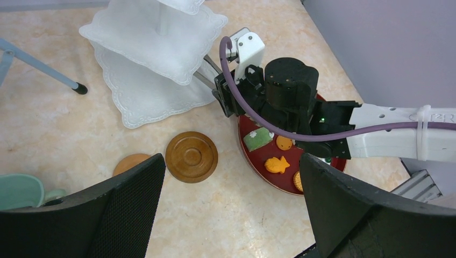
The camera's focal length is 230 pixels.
How far laterally do the gripper fingers have to travel to be aligned with the teal cup? Report lengths in cm. Reply in plain English.
Best guess: 32.9cm left.
Could you work out how far sideways the hand must move to line up with the red tray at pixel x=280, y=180? Report lengths in cm. Reply in plain English.
Approximately 11.1cm right.
How far is the red tray beyond where the jaws currently end, along the gripper axis? Report lengths in cm. Reply in plain English.
The red tray: 17.1cm.
